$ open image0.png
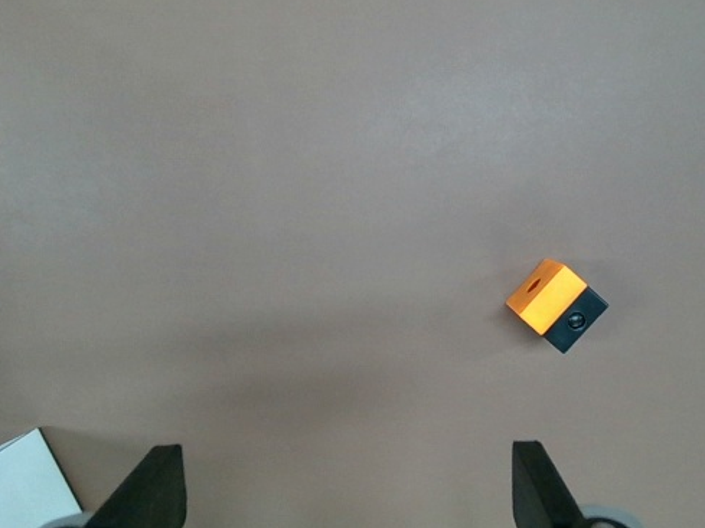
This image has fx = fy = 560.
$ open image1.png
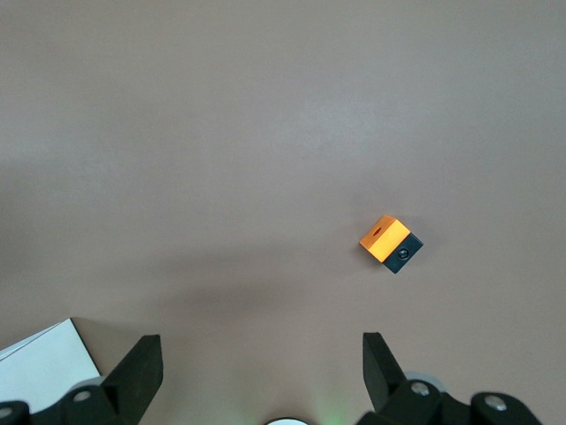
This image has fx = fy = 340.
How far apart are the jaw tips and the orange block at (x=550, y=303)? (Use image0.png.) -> 44.8 cm
